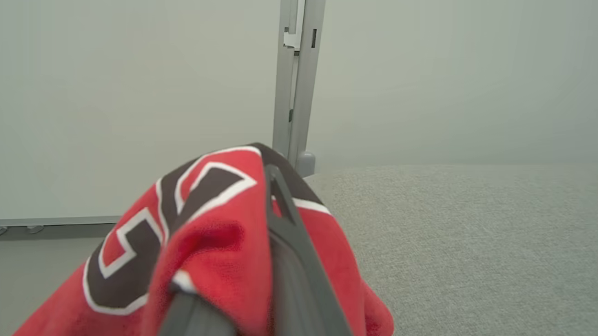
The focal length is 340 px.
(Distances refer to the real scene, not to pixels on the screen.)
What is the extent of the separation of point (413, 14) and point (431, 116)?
0.751 ft

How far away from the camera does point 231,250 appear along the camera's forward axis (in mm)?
65

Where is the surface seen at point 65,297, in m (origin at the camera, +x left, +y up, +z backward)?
(0.085, -0.048, -0.114)

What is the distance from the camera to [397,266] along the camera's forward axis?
331 mm

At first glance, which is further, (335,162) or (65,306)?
(335,162)

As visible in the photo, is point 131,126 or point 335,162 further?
point 335,162

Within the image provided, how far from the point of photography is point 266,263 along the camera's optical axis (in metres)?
0.066

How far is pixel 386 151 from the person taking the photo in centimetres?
81.4

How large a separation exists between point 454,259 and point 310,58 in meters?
0.459

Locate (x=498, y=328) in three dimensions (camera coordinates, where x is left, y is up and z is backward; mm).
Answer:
(-145, -118, -278)

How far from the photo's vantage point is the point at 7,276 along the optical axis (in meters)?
0.638

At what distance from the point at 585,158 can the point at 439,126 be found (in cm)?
43.9

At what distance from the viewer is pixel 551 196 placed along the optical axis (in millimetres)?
444

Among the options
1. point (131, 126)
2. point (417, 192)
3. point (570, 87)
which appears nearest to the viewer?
point (417, 192)

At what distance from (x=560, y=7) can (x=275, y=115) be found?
2.008 feet

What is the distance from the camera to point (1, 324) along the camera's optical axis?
55.2 cm

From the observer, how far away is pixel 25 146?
1.979 feet

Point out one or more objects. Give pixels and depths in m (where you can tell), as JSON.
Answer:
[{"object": "jersey", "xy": [189, 222]}, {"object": "seat", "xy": [492, 256], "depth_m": 0.342}]
